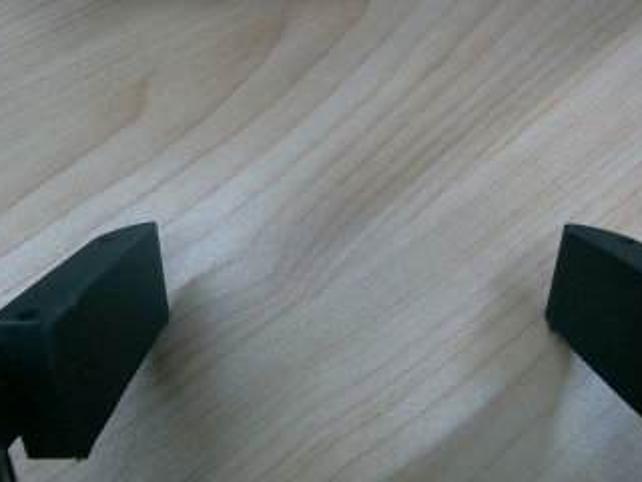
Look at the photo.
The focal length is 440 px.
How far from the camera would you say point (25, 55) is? 13.9 centimetres
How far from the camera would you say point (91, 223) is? 11.3 centimetres
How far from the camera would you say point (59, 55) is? 13.9 centimetres
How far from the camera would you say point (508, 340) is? 9.9 centimetres
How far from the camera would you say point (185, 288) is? 10.5 centimetres
